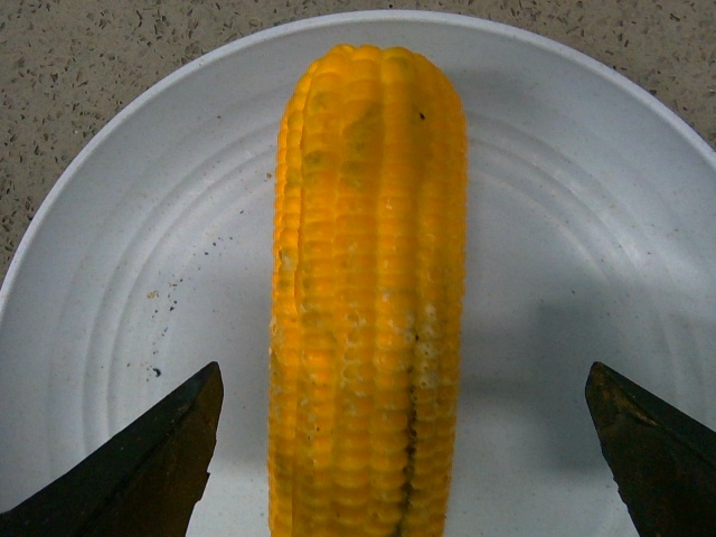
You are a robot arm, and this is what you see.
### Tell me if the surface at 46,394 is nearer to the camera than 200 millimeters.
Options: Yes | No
Yes

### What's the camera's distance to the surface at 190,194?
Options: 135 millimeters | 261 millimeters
135 millimeters

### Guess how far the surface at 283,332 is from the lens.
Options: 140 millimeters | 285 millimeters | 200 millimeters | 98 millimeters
98 millimeters

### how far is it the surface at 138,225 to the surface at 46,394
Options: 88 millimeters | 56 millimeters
56 millimeters

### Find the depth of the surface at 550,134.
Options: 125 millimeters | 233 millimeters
125 millimeters

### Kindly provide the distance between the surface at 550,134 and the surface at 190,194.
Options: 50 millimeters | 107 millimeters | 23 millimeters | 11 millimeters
107 millimeters

